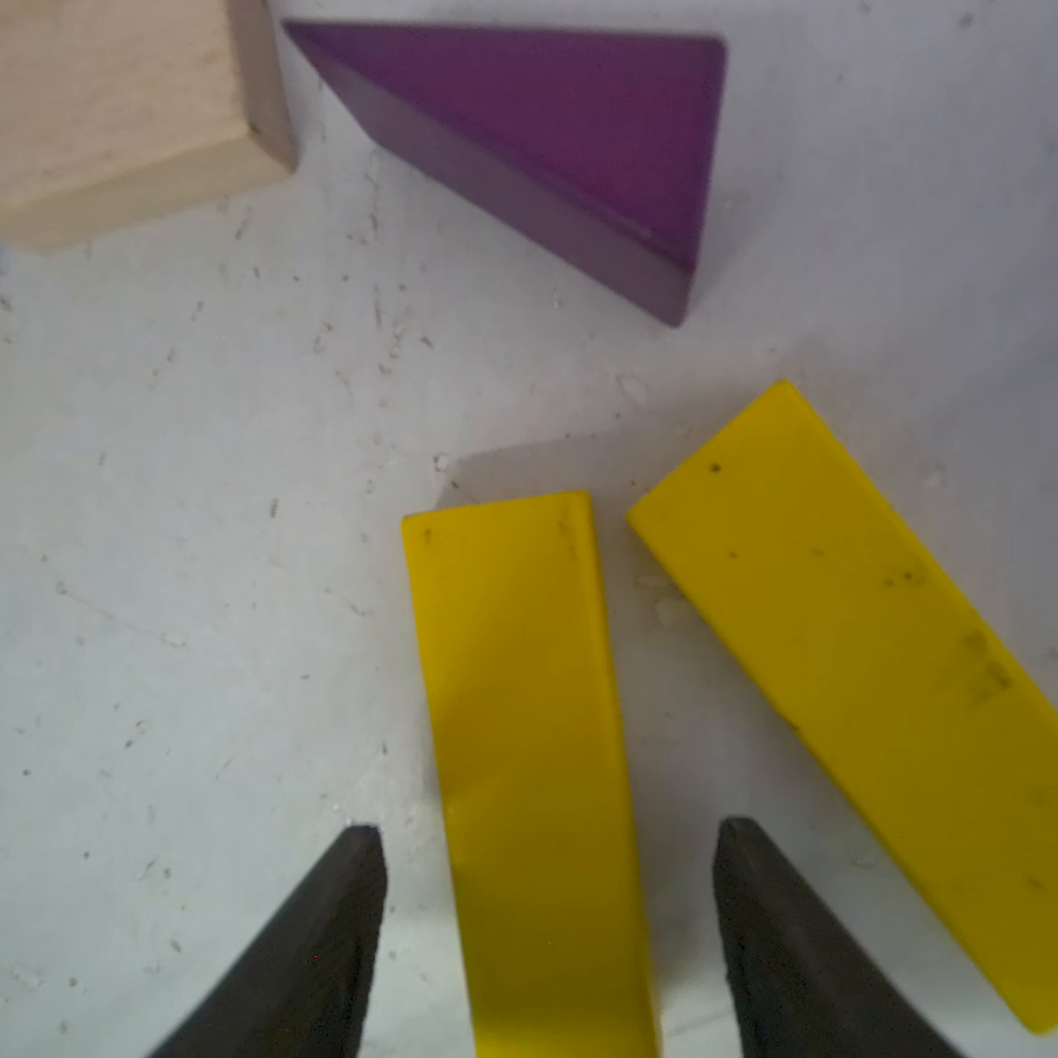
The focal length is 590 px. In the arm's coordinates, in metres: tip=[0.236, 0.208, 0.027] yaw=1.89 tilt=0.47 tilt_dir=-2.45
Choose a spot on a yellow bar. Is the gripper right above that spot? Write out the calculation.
Yellow bar: pixel (533, 733)
Spot straight below the gripper: (548, 859)
Error right in the image ≈ -0.002 m
Error up in the image ≈ 0.019 m
Image right, in the arm's axes = (cos(yaw), sin(yaw)) = (cos(1.89), sin(1.89)) = (-0.314, 0.949)
Image up, in the arm's axes = (-sin(yaw), cos(yaw)) = (-0.949, -0.314)
Move = error right * image right + error up * image up = -0.002 * (-0.314, 0.949) + 0.019 * (-0.949, -0.314) = (-0.017, -0.008) m
Target = tip + move = (0.236, 0.208) + (-0.017, -0.008) = (0.219, 0.200) m
Length of the move = sqrt((-0.017)^2 + (-0.008)^2) = 0.019 m
Lined up (within 0.02 m)? 0.019 < 0.02, so yes
